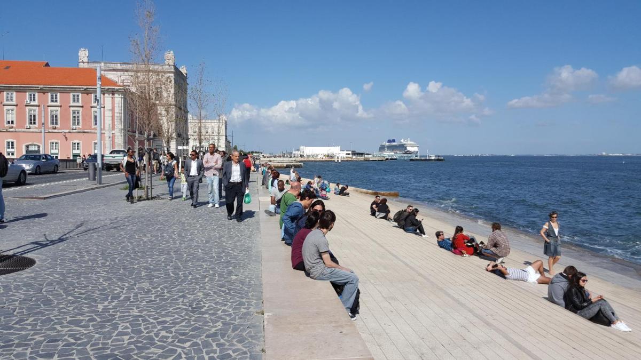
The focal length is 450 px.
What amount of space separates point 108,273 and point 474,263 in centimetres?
865

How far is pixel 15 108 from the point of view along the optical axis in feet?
166

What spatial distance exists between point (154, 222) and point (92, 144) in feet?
152

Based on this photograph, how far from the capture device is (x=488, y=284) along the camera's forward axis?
9.14 meters

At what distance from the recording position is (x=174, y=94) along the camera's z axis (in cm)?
3266

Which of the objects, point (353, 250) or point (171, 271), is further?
point (353, 250)

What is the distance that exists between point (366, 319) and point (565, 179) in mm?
74318

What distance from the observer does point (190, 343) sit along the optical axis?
4152 mm

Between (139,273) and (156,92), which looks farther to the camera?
(156,92)

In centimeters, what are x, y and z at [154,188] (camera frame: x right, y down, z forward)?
(-798, 39, 2186)

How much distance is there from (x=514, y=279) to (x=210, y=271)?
6955 mm

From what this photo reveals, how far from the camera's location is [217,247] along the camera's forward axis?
8.43m

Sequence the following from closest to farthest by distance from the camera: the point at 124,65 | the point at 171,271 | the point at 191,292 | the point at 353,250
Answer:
the point at 191,292 → the point at 171,271 → the point at 353,250 → the point at 124,65

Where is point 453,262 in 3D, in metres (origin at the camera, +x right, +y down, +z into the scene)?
(3.31, 2.05, 11.33)

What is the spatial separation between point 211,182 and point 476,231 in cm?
1244

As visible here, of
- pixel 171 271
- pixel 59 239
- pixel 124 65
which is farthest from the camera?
pixel 124 65

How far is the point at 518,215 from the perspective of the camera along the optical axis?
28906 mm

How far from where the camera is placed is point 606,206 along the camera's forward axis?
115 ft

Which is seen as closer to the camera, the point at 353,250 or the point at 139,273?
the point at 139,273

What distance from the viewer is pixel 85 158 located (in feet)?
146

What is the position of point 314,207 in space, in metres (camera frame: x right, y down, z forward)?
(-0.10, 0.46, 7.49)

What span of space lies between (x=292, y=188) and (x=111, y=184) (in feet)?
54.0

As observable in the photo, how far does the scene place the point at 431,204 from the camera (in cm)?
3366
